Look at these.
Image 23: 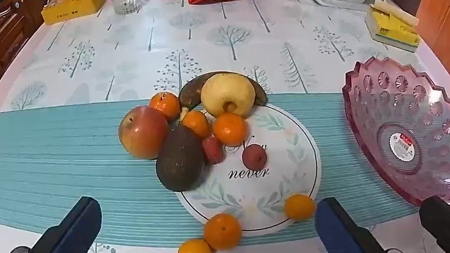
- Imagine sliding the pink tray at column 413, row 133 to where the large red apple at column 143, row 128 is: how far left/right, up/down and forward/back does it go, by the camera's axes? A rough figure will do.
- left by 0.43 m, up by 0.01 m and back by 0.02 m
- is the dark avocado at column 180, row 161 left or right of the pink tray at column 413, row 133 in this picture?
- left
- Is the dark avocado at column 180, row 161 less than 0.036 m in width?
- no
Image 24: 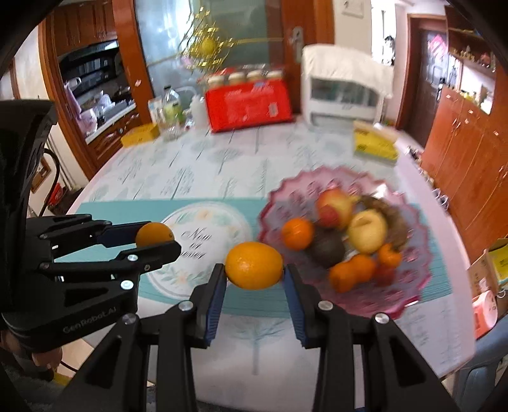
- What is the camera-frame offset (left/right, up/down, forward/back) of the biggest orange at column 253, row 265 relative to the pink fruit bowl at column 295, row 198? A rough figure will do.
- left by 0.07 m, down by 0.06 m and back by 0.21 m
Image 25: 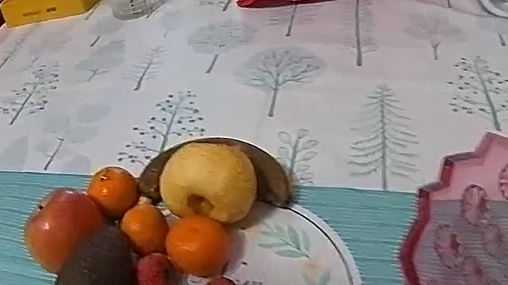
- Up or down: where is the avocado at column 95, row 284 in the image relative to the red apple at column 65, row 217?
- down
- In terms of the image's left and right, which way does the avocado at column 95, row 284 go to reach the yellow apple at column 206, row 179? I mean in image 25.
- right
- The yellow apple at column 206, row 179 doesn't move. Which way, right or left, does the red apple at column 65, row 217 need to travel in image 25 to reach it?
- right
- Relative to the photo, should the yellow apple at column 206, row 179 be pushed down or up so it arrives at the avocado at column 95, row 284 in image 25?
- down
